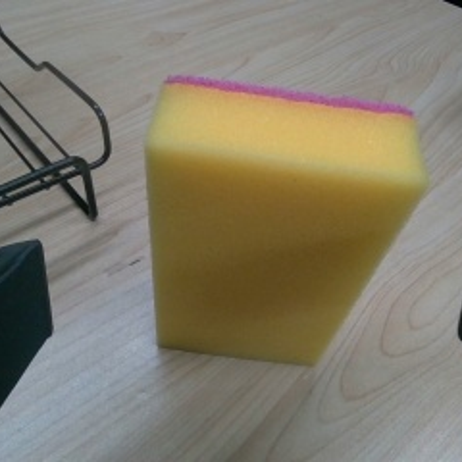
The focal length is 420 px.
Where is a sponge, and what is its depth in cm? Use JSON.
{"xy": [276, 216], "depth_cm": 11.1}
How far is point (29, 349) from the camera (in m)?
0.080
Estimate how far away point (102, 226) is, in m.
0.219
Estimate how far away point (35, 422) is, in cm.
15.6
